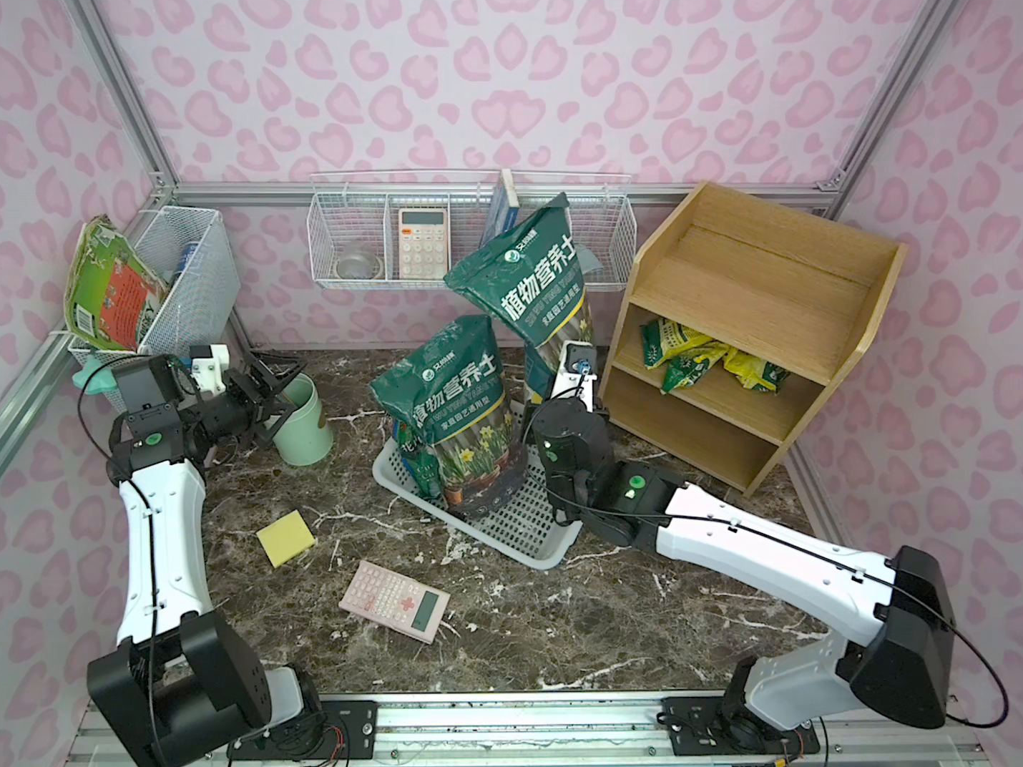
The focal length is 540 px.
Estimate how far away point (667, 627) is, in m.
0.837
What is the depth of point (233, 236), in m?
1.051
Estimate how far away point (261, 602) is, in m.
0.870
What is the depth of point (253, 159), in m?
0.935
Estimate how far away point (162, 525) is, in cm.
47.5
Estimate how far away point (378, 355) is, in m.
1.231
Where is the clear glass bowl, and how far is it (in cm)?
(349, 267), 98.4 cm
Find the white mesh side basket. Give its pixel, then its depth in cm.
(200, 263), 89.0 cm
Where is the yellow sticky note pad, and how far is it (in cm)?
(282, 541), 93.6 cm
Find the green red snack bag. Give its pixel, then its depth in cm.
(110, 295), 74.4 cm
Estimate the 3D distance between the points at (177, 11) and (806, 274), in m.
1.048
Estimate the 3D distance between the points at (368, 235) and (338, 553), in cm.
58.4
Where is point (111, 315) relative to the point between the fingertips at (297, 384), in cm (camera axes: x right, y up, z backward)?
-25.5, 9.7, 1.6
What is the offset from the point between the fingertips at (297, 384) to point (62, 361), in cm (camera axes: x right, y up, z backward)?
-27.5, 2.9, 8.0
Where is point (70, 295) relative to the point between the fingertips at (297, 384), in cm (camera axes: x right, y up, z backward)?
-25.0, 11.0, 9.9
